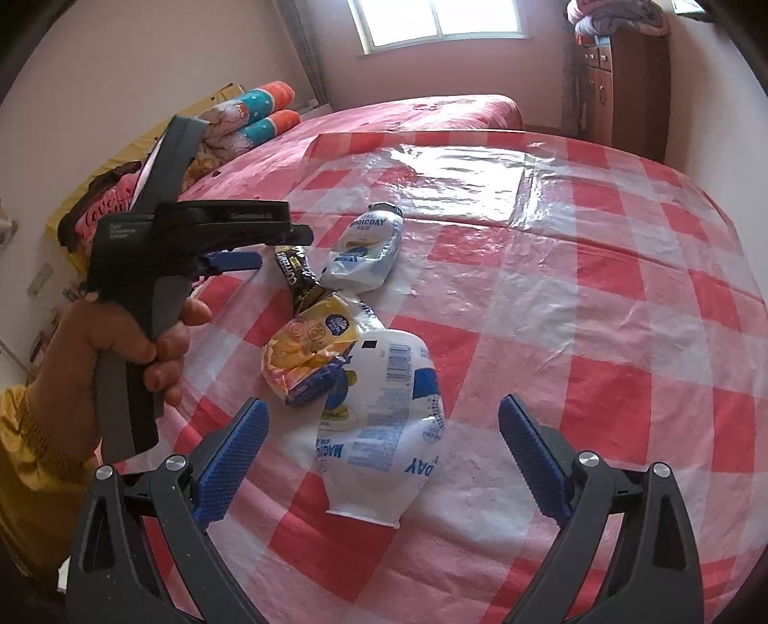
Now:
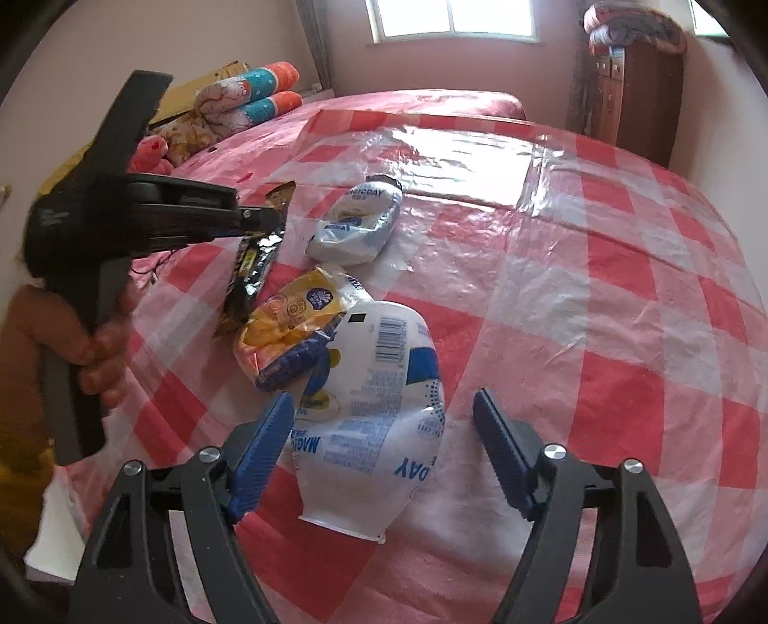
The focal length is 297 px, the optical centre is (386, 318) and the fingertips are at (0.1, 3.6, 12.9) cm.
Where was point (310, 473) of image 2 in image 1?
[336, 474]
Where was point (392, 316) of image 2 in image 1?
[399, 342]
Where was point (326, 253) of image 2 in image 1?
[339, 282]
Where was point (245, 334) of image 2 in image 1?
[271, 355]
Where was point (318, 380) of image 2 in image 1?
[337, 396]
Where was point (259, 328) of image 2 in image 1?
[284, 350]
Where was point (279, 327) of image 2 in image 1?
[302, 350]
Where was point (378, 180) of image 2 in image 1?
[379, 208]
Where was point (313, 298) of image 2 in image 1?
[331, 324]
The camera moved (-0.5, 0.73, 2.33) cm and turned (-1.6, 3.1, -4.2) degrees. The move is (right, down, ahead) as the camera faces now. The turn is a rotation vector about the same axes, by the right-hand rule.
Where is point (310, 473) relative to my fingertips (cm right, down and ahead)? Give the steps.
Same point in image 1: (336, 474)
Lens distortion: large, but it has little effect on this depth
Corrected for the turn = (336, 474) rotated by (1.6, -3.1, 4.2) degrees = (309, 461)
Parallax in y = 461 − 473 = -12 px
Pixels from centre = 461 − 318 = 143 px
Depth = (focal length × move down − pixels from centre × move ahead) / parallax = (297 × 0.73 − 143 × 2.33) / (-12) = (216.81 − 333.19) / (-12) = -116.38 / (-12) = 9.7 cm
Right of the camera ≈ -2.8 cm
Down from the camera ≈ 5.7 cm
Offset = (right, down, depth) − fingertips = (-2.8, 5.7, 9.7) − (0.1, 3.6, 12.9) = (-2.9, 2.1, -3.2) cm
Between the fingers? maybe
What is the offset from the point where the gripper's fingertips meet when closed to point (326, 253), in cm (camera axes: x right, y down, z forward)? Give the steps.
Same point in image 1: (339, 282)
Lens distortion: too large to triangulate
Depth by eye ≈ 17.9 cm
Right of the camera = (x − centre x) × depth / focal length = (326 − 386) × 17.9 / 297 = -3.6 cm
Down from the camera = (y − centre y) × depth / focal length = (253 − 318) × 17.9 / 297 = -3.9 cm
Offset = (right, down, depth) − fingertips = (-3.6, -3.9, 17.9) − (0.1, 3.6, 12.9) = (-3.7, -7.5, 5.0) cm
Between the fingers? no
